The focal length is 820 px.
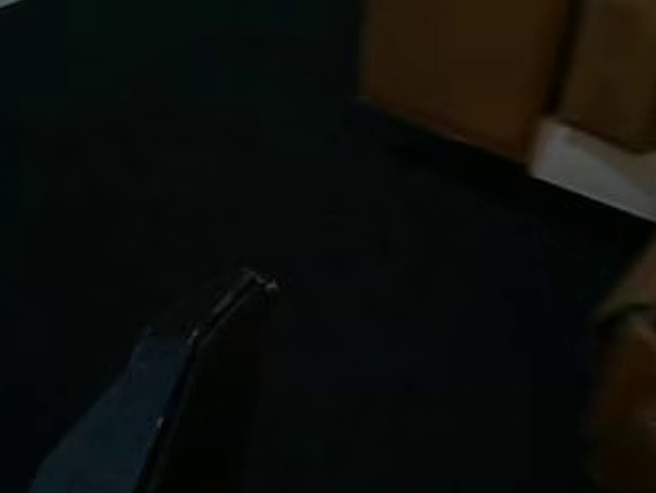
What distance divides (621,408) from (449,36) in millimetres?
494

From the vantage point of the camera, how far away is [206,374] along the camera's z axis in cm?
8.6

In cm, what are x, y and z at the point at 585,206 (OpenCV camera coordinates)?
(30.9, -4.7, 94.6)

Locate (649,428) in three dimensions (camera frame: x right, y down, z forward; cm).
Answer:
(20.0, 11.4, 49.2)

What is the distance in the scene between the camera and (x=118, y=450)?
0.076 metres

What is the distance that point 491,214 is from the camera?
968 mm

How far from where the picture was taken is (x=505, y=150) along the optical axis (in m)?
0.919

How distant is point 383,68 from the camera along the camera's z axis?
0.970 metres

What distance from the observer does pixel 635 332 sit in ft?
1.655

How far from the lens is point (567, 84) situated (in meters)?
0.841

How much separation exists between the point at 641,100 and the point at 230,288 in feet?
2.517

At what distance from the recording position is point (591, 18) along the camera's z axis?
0.786 metres

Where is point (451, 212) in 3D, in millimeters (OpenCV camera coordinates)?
(151, -41, 982)

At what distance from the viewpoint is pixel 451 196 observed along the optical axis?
0.996 m
